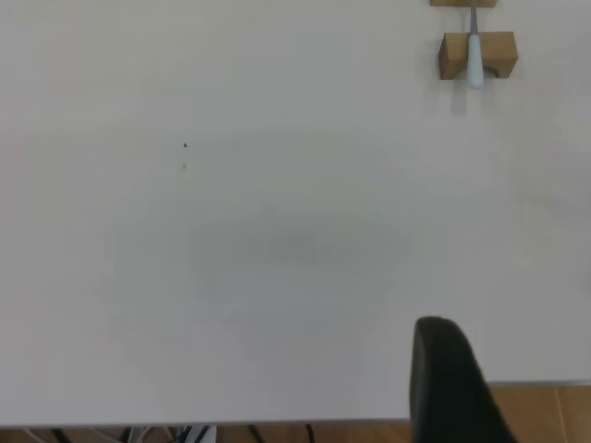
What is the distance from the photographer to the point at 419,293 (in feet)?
1.623

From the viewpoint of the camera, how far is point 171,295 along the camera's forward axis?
1.640 ft

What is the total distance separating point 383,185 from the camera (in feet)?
1.757

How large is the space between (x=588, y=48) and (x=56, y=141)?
0.493m

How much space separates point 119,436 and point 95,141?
850 mm

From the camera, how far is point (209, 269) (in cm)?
50.8

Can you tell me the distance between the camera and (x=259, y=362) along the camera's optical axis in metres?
0.476

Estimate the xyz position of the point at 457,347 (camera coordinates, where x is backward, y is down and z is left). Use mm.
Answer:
(-112, 22, -29)

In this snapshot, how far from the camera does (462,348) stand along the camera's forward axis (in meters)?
0.112

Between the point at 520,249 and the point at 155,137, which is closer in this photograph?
the point at 520,249

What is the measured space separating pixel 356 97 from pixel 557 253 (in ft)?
0.715

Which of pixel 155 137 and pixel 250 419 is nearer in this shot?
pixel 250 419

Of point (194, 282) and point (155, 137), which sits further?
point (155, 137)

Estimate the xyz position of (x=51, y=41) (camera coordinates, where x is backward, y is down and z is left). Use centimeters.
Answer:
(-61.0, -17.3, 23.4)

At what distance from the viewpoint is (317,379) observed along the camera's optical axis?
1.540 ft

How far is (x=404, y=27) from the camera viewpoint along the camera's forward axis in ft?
1.988

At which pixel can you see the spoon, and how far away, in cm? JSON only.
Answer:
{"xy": [473, 56], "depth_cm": 55.2}

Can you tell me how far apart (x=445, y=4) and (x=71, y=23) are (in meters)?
0.365
